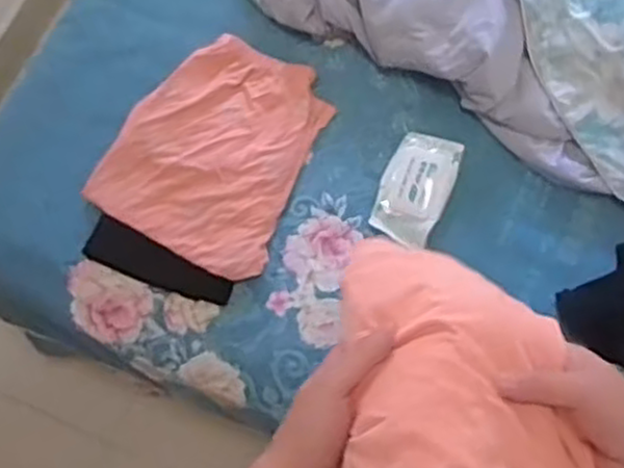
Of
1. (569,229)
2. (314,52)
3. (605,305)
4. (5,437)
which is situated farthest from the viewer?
(5,437)

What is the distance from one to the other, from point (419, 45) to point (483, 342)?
0.627m

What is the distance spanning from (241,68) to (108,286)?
0.357 m

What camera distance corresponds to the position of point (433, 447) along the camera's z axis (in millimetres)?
461

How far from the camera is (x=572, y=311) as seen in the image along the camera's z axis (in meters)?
0.961

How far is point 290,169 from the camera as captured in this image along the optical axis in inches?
42.40

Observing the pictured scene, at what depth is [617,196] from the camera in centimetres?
100.6

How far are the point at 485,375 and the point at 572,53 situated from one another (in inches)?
27.07

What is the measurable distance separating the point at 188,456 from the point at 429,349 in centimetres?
108.7

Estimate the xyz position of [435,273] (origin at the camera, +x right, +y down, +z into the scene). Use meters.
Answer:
(0.094, 0.029, 0.564)

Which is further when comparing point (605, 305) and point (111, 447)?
point (111, 447)

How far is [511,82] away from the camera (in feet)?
3.355

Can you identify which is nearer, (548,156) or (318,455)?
(318,455)

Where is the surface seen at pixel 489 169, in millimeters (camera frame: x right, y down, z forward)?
(255, -93, 1054)

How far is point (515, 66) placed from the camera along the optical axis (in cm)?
102.2

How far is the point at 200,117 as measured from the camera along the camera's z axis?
1.086 meters

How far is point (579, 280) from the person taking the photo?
1013 millimetres

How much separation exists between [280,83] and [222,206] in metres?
0.200

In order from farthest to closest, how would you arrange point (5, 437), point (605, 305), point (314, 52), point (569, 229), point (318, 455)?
point (5, 437) > point (314, 52) > point (569, 229) > point (605, 305) > point (318, 455)

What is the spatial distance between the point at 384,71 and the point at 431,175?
0.187 m

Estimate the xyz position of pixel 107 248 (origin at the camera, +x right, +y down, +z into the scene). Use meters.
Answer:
(-0.269, 0.017, 1.063)

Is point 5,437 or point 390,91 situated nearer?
point 390,91

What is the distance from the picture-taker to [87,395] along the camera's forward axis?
1531 millimetres
